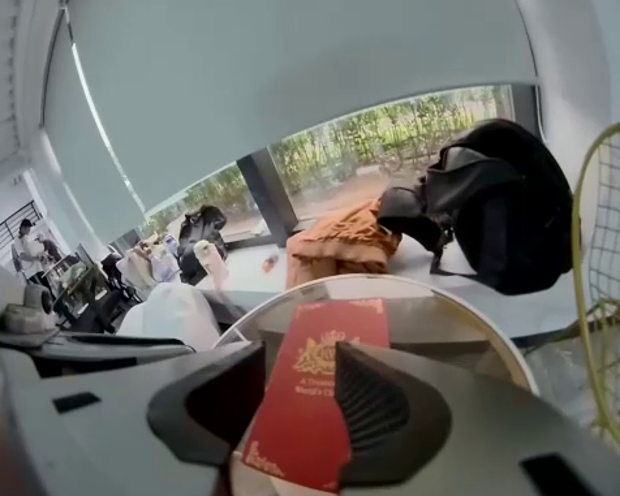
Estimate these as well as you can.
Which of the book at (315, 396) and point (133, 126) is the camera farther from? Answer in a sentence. Of the book at (315, 396) and point (133, 126), the one with the larger depth is point (133, 126).
